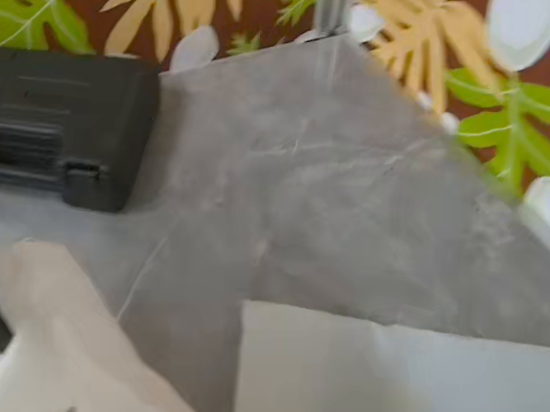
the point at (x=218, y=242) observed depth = 55.8 cm.
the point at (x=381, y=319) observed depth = 52.8 cm.
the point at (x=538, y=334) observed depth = 53.8 cm.
